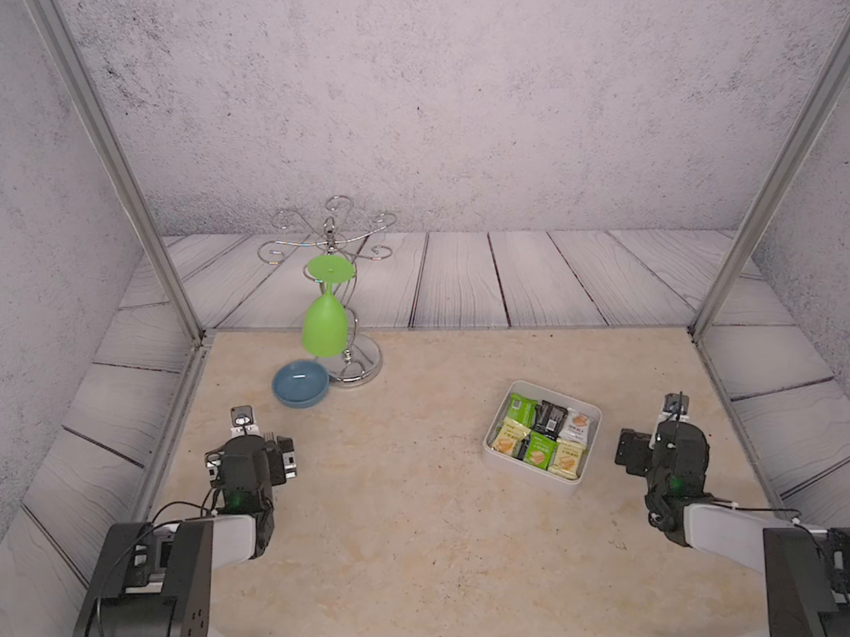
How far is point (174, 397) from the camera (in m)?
1.177
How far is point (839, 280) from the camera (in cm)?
86.4
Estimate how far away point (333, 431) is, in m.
1.068
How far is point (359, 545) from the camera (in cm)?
90.9
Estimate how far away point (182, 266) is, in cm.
114.0
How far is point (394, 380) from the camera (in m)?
1.153
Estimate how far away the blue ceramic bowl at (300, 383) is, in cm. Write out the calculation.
True size ≈ 12.4 cm
Edge pixels: (272, 383), (329, 383)
Size in the image = 329 − 272 = 57 px
Focal length ≈ 530 px
Distance = focal length × true size / size in the image = 530 × 12.4 / 57 = 115.3 cm
